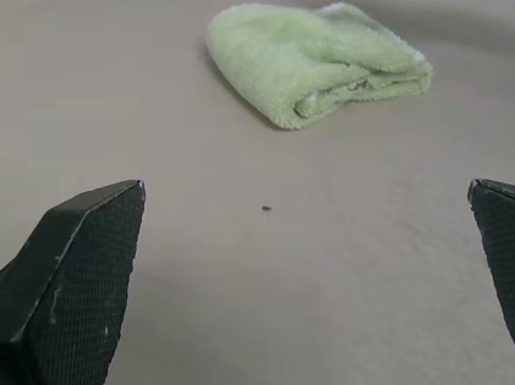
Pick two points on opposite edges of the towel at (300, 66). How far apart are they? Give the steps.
Real span ≈ 17.6 cm
Edge pixels: (217, 67), (431, 65)
Apparent span = √((431 - 217)² + (67 - 65)²) = 214 px
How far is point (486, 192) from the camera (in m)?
0.10
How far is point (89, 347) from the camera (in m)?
0.07
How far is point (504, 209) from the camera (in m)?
0.09
